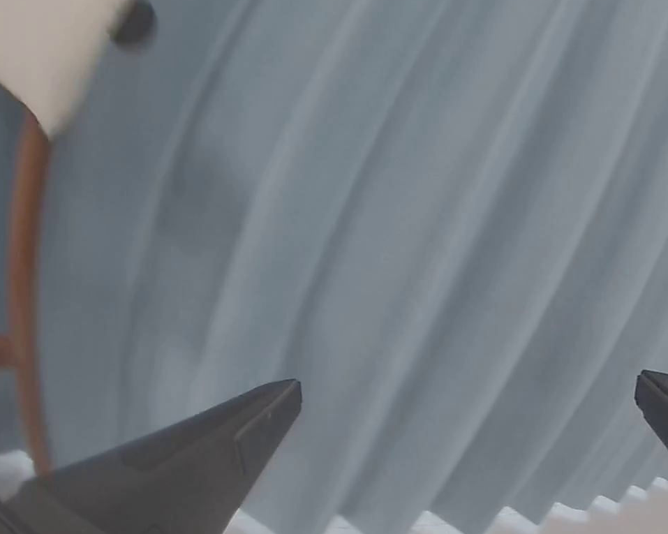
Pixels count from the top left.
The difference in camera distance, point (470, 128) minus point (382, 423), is -9.6 in.
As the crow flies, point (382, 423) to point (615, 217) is 21.4 in.
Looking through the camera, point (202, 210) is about 15.8 in away.
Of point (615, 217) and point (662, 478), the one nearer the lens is point (615, 217).
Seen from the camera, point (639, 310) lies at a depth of 22.4 in.
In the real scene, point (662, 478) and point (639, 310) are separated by 40.2 in, point to point.
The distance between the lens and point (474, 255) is 19.8 in.
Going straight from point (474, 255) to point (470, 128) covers 8.0 in.
